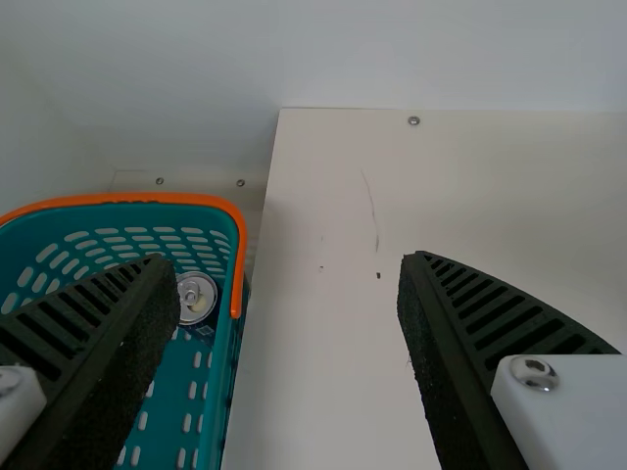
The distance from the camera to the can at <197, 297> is 0.370 m.
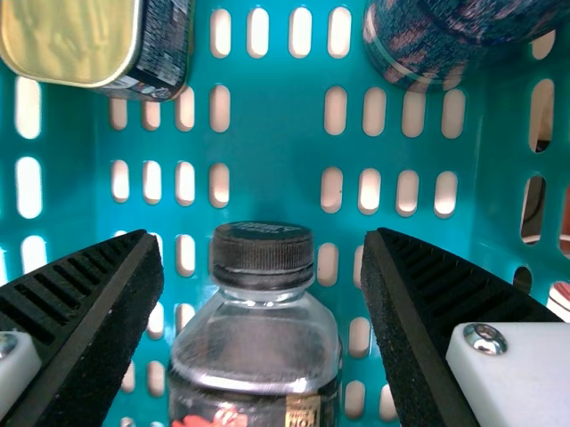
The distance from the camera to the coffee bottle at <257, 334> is 0.121 m.
